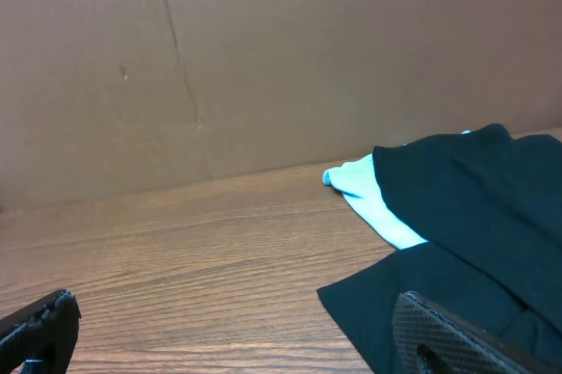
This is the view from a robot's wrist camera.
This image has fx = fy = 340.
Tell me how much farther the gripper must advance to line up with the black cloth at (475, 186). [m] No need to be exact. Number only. 0.29
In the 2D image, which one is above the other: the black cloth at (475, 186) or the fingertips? the black cloth at (475, 186)
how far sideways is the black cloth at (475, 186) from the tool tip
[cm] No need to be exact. right 28
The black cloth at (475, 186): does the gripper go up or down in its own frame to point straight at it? down
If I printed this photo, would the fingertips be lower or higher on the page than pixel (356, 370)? higher
